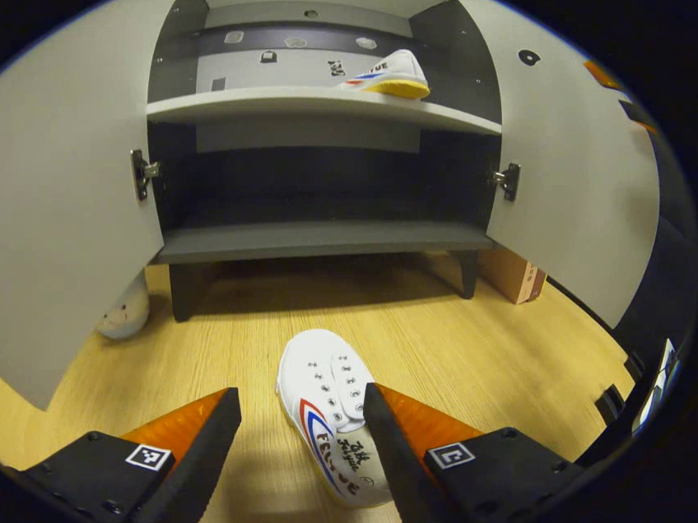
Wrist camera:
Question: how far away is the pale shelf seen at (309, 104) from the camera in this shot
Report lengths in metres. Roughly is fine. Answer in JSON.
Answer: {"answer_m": 0.25}

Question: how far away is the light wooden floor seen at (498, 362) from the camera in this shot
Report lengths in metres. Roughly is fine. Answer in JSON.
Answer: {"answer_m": 0.29}

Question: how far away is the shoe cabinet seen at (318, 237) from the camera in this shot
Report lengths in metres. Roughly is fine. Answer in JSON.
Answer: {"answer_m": 0.30}

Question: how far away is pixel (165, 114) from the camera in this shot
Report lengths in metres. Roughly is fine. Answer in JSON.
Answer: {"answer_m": 0.19}

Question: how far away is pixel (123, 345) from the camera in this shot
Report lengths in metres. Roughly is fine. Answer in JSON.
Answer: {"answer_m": 0.24}

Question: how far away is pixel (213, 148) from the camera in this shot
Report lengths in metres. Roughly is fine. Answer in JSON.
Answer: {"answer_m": 0.37}

